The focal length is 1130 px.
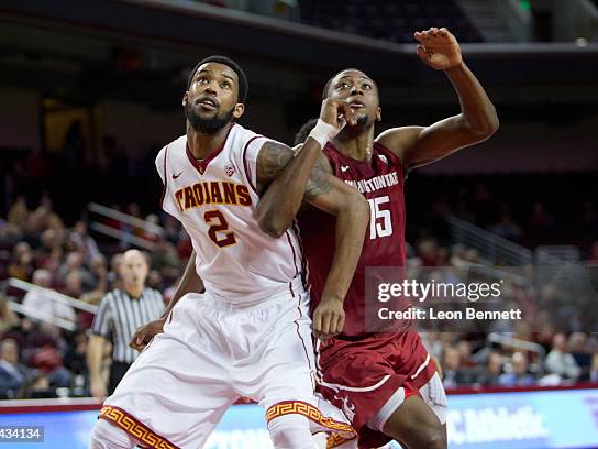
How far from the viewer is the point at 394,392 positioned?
463 centimetres

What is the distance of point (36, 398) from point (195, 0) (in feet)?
30.4

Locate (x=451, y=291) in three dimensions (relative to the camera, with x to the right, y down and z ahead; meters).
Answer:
(0.75, 0.33, 5.57)

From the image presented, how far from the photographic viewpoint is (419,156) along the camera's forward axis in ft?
16.6

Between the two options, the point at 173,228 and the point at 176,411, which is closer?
the point at 176,411

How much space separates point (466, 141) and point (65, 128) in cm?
1531

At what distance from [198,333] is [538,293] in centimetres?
580

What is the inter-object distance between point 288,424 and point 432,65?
1.56 meters

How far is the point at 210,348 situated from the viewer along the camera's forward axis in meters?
4.42

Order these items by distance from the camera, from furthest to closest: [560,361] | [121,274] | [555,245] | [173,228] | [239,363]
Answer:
1. [555,245]
2. [173,228]
3. [560,361]
4. [121,274]
5. [239,363]

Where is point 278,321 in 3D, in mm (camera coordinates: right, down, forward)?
(-80, 381, 4411)

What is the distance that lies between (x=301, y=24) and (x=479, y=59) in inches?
133

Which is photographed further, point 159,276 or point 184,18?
point 184,18

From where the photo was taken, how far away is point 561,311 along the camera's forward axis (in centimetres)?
1018

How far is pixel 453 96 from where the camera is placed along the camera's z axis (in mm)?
21595

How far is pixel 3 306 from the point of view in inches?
429

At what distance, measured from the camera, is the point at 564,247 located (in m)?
18.3

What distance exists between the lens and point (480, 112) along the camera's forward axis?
4.79 meters

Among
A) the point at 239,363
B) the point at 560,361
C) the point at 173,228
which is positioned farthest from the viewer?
the point at 173,228

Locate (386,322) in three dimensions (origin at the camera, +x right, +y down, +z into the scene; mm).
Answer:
(372, 418, 4787)

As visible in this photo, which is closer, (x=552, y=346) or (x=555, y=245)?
(x=552, y=346)

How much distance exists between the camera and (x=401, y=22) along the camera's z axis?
19.8 metres

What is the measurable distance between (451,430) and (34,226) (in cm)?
678
